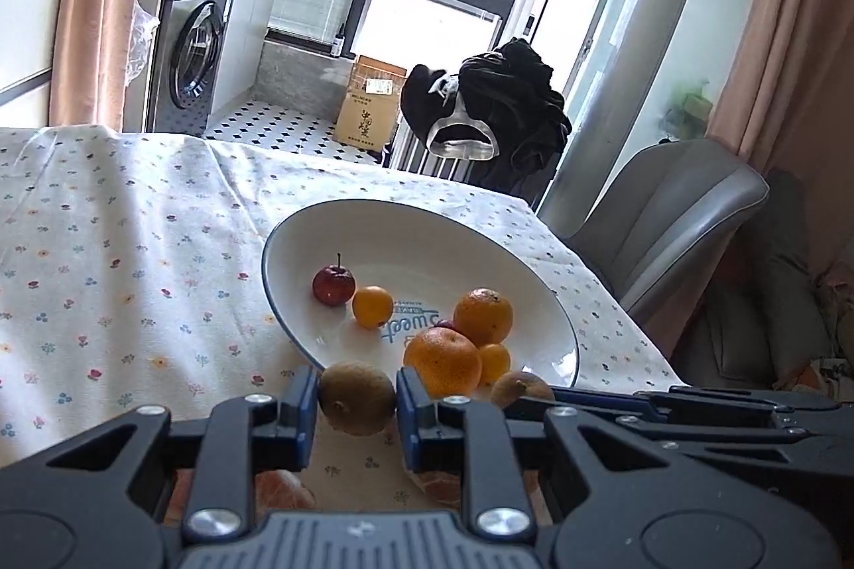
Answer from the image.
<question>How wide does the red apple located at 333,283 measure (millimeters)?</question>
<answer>Approx. 27 millimeters.</answer>
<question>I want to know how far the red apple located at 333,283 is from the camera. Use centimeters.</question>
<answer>Approx. 30.8 centimeters.</answer>
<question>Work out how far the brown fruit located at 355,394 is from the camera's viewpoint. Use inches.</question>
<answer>Approx. 5.4 inches.</answer>
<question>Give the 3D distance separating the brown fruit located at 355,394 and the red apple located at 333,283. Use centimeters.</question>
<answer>Approx. 17.3 centimeters.</answer>
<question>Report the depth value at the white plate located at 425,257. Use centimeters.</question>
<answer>Approx. 37.2 centimeters.</answer>
